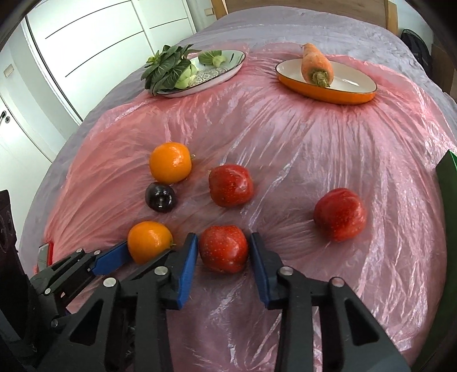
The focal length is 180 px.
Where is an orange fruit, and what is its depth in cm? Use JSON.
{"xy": [148, 239], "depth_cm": 11.2}
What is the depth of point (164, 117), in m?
0.211
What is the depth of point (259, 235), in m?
0.105
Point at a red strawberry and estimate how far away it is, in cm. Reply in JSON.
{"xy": [222, 245], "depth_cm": 9.6}
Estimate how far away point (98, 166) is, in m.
0.185
